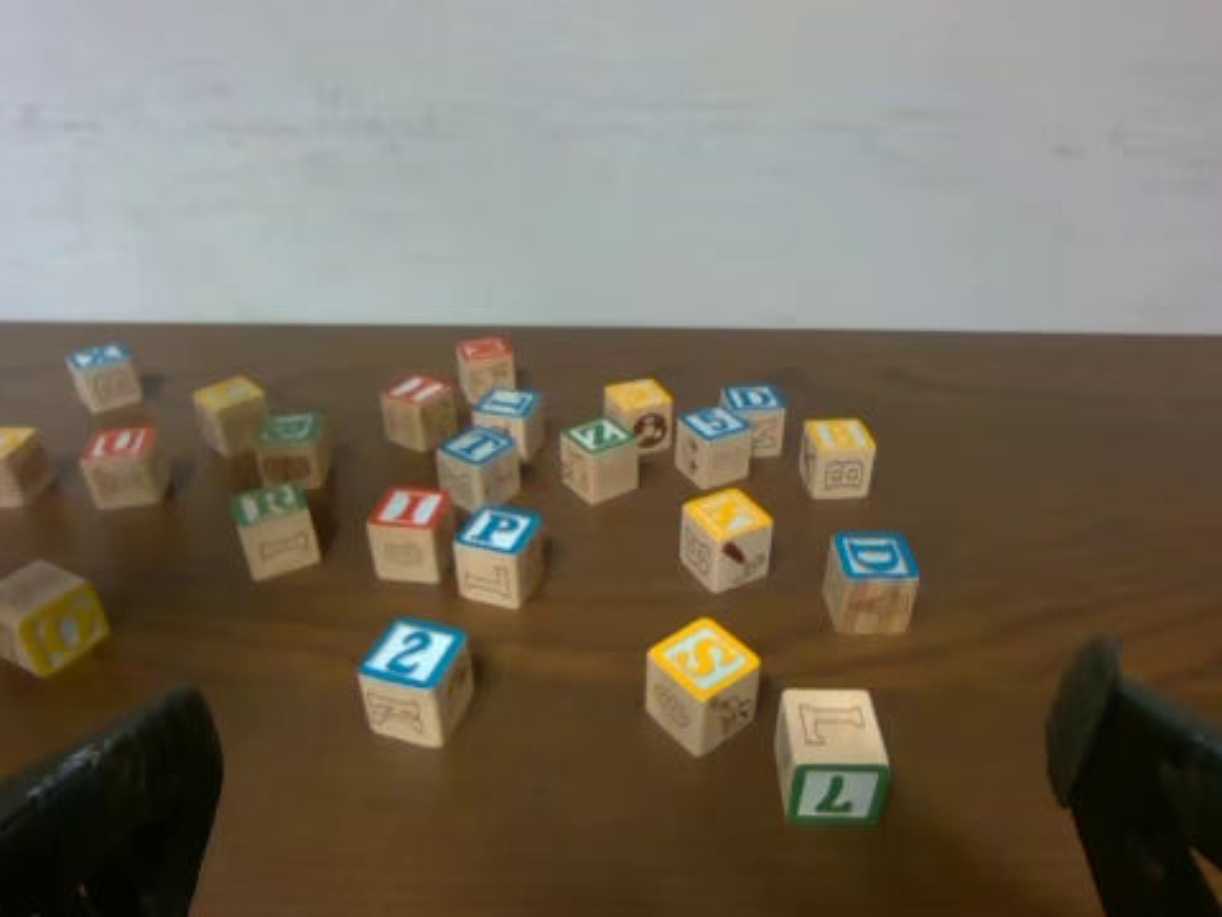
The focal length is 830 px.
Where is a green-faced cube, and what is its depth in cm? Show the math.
Position in the image: (828, 737)
Endpoints: (832, 691), (832, 824)
Apparent size = 824 - 691 = 133 px
True size ~ 4.1 cm
Depth = focal length * true size / apparent size = 830 * 4.1 / 133 = 25.6 cm
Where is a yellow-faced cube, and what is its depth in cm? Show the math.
Position in the image: (36, 612)
Endpoints: (16, 575), (66, 663)
Apparent size = sqrt((66 - 16)**2 + (663 - 575)**2) = 101 px
True size ~ 4.1 cm
Depth = focal length * true size / apparent size = 830 * 4.1 / 101 = 33.7 cm
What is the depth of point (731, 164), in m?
0.555
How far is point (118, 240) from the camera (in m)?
0.590
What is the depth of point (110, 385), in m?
0.497
